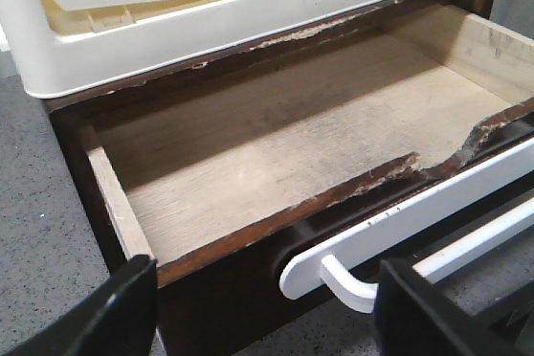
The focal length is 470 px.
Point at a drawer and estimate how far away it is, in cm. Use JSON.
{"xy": [241, 156], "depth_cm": 33.4}
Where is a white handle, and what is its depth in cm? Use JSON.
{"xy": [323, 263], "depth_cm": 21.2}
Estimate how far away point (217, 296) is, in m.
0.195
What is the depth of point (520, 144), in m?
0.255
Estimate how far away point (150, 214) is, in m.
0.296
